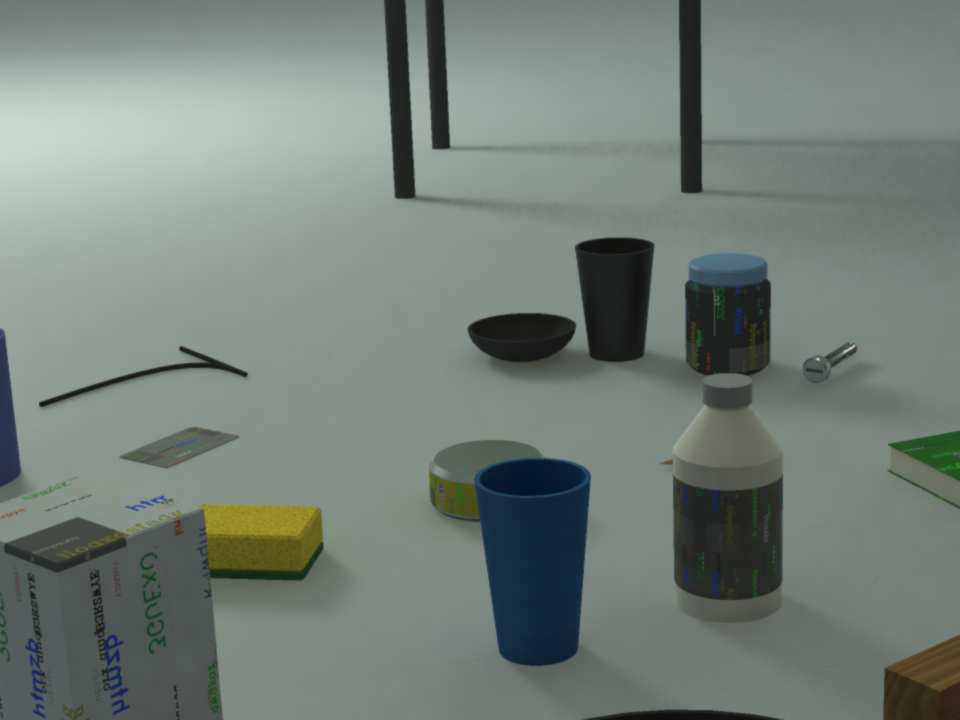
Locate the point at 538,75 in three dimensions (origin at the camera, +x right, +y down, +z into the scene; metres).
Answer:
(0.114, -0.556, 3.574)

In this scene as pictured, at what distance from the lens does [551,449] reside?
1.433 m

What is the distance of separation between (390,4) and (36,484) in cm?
112.8

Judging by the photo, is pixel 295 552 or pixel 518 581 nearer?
pixel 518 581

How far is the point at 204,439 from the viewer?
1490mm

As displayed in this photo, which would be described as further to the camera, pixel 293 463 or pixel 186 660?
pixel 293 463

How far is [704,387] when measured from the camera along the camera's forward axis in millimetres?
1099

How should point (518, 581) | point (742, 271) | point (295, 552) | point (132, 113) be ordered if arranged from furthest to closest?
point (132, 113) > point (742, 271) > point (295, 552) > point (518, 581)

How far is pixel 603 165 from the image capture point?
260.9 centimetres

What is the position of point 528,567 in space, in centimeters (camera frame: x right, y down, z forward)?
(2.8, 11.8, 104.2)

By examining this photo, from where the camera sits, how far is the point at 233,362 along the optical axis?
5.603ft

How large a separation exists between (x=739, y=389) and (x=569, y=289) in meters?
0.840

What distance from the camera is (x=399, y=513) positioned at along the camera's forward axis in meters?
1.312

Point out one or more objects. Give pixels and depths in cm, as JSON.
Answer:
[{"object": "jar", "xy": [728, 314], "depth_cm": 157.7}, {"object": "bolt", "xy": [823, 366], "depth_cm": 156.2}]

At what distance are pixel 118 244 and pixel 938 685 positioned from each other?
151.4 cm

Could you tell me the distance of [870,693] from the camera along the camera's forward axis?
1015 mm

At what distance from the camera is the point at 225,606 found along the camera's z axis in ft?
3.827

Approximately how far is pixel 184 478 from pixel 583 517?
455mm
